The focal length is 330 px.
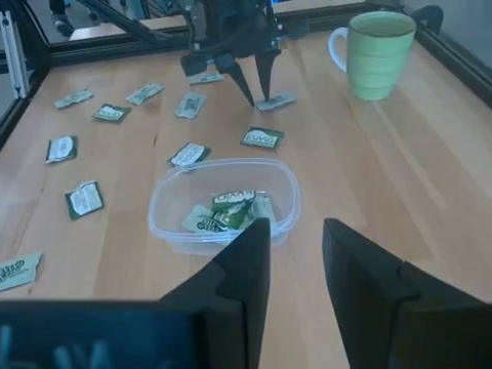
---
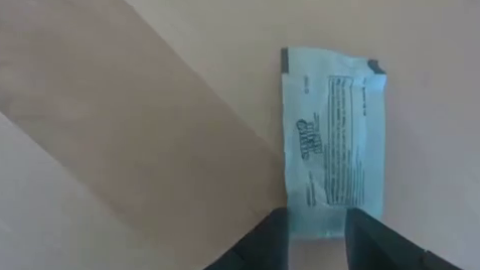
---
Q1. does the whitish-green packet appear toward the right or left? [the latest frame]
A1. right

